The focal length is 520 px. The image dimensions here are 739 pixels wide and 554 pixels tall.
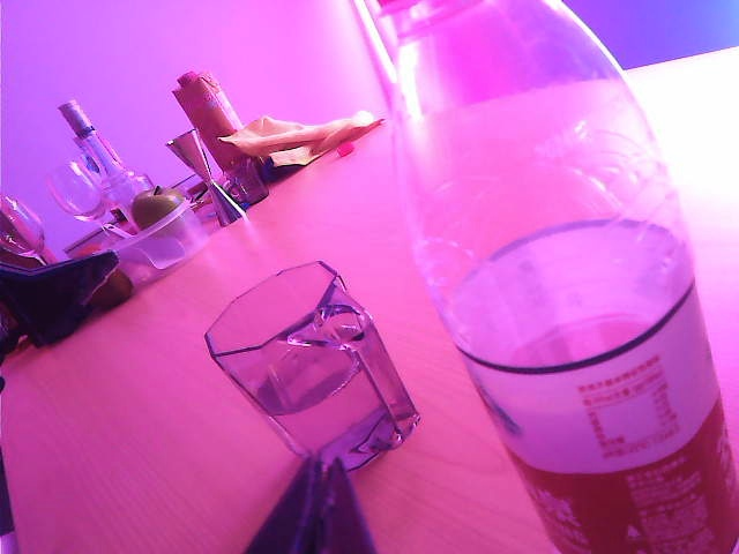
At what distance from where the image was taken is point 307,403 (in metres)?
0.27

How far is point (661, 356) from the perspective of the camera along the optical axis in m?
0.12

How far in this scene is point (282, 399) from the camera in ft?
0.87

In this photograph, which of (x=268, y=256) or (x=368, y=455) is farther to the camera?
(x=268, y=256)

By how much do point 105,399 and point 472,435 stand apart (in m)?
0.41

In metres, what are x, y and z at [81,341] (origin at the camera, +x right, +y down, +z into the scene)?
(-0.409, 0.091, 0.733)

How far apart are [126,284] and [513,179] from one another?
0.80m

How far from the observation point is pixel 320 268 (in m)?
0.30

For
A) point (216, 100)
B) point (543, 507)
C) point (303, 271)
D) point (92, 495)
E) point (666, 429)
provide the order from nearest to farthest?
1. point (666, 429)
2. point (543, 507)
3. point (303, 271)
4. point (92, 495)
5. point (216, 100)

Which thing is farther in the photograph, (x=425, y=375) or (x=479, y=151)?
(x=425, y=375)

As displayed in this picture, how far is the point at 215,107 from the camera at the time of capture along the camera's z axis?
0.94 meters

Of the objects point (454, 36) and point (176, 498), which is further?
point (176, 498)

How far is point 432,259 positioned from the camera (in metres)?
0.13

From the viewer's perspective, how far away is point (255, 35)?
1.76 m

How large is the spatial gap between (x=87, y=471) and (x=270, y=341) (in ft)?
0.95

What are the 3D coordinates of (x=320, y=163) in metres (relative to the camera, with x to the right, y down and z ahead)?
(-0.108, -0.217, 1.018)

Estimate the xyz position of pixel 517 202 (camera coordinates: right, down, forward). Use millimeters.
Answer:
(29, -15, 109)

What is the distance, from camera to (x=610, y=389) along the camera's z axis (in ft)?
0.40

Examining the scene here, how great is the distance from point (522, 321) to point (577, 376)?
0.059 ft

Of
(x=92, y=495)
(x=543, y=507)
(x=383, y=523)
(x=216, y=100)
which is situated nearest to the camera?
(x=543, y=507)

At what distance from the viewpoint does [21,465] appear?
0.49 metres

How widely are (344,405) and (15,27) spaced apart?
146.2 centimetres

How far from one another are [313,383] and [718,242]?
26.4 centimetres
